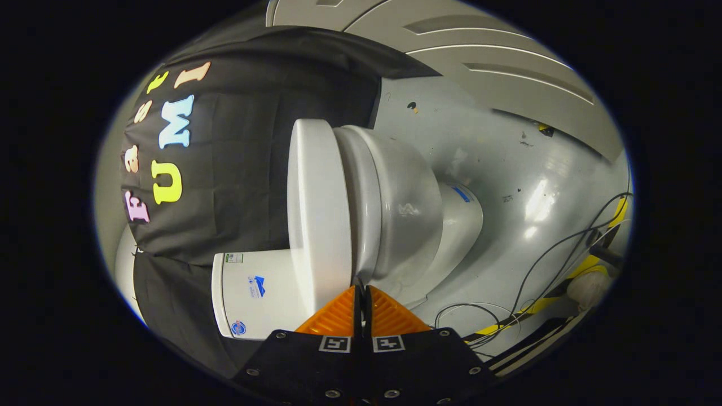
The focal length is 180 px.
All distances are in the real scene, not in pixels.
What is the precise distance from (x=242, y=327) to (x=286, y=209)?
84.5 centimetres

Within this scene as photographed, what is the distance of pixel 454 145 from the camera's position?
1.677 ft

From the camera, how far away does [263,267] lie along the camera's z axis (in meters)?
0.48

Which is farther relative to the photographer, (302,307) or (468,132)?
(468,132)

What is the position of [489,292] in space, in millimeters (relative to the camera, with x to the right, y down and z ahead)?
(345, 264, 386)

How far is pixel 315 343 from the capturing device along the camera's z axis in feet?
0.20

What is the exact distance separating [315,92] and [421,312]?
1.30 meters

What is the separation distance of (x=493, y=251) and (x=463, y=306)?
0.718 ft

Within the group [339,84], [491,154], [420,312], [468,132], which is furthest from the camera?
[339,84]

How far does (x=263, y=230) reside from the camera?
1038 millimetres

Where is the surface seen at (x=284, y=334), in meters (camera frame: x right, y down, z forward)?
(-0.040, 0.070, 0.064)

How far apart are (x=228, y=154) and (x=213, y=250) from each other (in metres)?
0.72

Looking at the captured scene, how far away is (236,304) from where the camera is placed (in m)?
0.34

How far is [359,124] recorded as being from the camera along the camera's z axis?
963 millimetres

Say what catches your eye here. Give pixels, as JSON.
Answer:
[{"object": "bowl", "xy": [405, 209]}]

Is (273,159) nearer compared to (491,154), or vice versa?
(491,154)

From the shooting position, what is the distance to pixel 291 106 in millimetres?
775

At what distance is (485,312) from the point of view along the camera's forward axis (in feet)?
1.21
